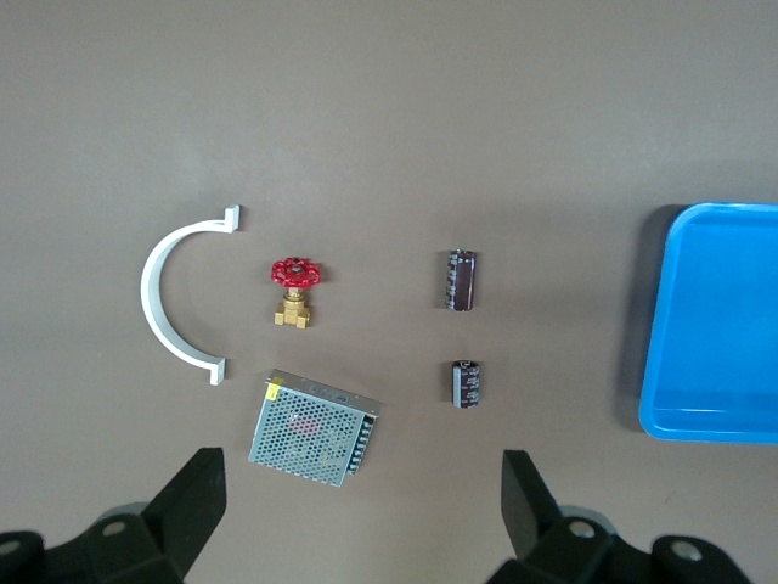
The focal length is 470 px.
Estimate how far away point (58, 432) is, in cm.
56.4
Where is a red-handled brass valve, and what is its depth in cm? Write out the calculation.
Pixel: (296, 274)
Edge pixels: (288, 323), (298, 258)
Span in pixels = √((298 − 288)² + (323 − 258)²) = 66 px
Physical span ≈ 7.1 cm
Distance from the camera = focal length × physical span / span in pixels = 470 × 7.1 / 66 = 50.6 cm
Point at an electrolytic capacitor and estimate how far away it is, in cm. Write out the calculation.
Pixel: (460, 280)
Edge pixels: (458, 310), (462, 250)
Span in pixels = √((462 − 458)² + (310 − 250)²) = 60 px
Physical span ≈ 6.4 cm
Distance from the camera = focal length × physical span / span in pixels = 470 × 6.4 / 60 = 50.1 cm
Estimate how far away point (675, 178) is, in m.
0.495
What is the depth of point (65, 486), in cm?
57.9
